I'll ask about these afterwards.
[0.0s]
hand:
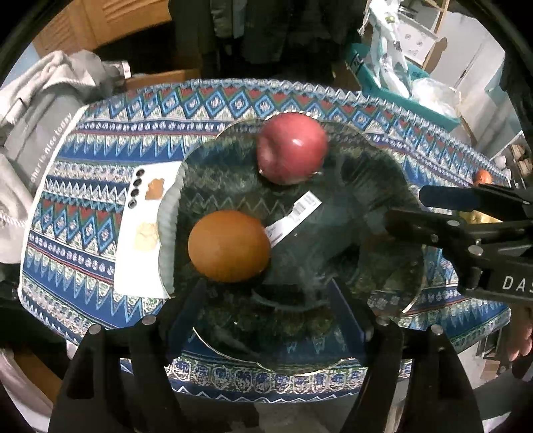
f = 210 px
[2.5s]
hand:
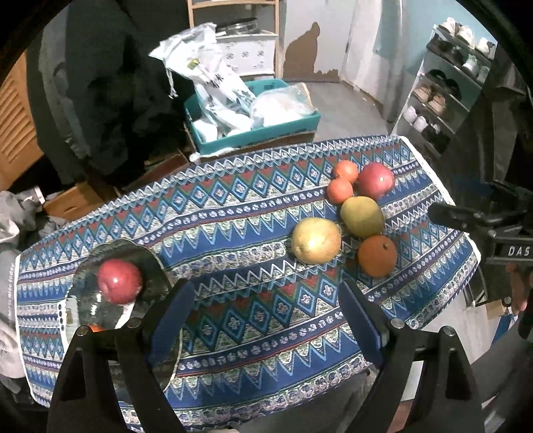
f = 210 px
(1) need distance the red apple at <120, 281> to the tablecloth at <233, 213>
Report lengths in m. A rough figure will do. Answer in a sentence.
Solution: I'd say 0.20 m.
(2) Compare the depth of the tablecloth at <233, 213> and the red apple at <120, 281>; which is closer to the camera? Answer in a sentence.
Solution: I'd say the red apple.
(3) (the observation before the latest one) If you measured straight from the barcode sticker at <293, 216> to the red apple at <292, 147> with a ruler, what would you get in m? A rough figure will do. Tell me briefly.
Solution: Looks like 0.07 m.
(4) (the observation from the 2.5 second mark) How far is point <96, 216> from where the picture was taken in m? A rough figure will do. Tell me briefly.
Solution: Approximately 0.30 m.
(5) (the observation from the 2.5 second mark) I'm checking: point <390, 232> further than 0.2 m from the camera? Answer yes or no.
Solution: Yes
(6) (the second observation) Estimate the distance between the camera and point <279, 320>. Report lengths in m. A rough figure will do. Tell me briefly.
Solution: Estimated at 0.25 m.
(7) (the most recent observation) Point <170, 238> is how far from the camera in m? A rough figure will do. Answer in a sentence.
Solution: Point <170, 238> sits about 0.29 m away.
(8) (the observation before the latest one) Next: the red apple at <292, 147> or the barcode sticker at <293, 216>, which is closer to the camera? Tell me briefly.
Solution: Going with the red apple.
